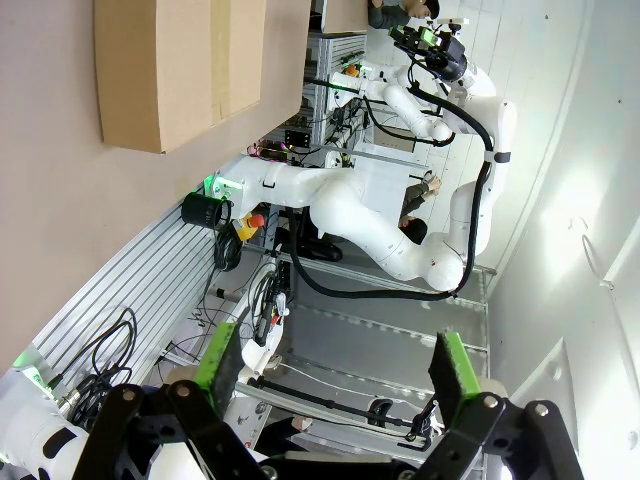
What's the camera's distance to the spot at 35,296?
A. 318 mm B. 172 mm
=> A
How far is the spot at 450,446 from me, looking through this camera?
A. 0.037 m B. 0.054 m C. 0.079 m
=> C
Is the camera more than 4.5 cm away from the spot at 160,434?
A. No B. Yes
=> B
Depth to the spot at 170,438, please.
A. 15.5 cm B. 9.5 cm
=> B
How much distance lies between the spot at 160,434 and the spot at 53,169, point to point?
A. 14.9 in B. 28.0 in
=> A
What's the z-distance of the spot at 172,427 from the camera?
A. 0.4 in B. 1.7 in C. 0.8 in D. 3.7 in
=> D
